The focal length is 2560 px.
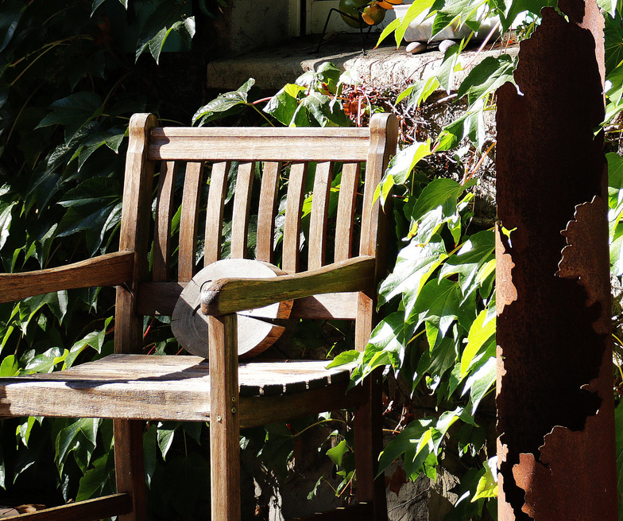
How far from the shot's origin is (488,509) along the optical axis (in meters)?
6.59

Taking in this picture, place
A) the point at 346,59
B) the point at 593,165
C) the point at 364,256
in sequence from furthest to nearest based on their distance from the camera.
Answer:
the point at 346,59 > the point at 364,256 > the point at 593,165

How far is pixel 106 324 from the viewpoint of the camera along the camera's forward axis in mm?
7600

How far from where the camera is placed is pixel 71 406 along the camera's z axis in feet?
18.8

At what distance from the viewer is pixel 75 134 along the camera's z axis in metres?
7.80

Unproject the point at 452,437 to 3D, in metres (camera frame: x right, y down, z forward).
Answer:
(0.37, 0.46, 6.67)

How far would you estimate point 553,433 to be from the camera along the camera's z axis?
16.0 feet

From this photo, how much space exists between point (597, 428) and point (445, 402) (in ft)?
6.18

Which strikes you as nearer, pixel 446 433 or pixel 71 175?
pixel 446 433

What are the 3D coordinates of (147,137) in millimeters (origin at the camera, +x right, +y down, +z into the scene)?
(-450, -338, 7027)

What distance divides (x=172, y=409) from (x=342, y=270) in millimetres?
754

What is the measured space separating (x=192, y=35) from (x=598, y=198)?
2.94 m

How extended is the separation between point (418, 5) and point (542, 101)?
31.8 inches

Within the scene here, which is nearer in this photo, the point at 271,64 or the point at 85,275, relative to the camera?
the point at 85,275

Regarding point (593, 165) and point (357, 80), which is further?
point (357, 80)

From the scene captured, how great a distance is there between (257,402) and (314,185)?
1.07 meters

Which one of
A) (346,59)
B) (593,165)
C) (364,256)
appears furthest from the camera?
(346,59)

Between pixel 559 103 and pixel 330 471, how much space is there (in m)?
2.71

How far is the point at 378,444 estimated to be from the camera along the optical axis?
21.3 feet

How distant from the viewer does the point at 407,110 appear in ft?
22.0

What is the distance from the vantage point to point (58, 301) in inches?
304

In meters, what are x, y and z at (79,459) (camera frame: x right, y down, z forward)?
(-0.66, 0.57, 7.31)

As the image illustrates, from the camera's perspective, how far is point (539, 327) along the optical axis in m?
4.95
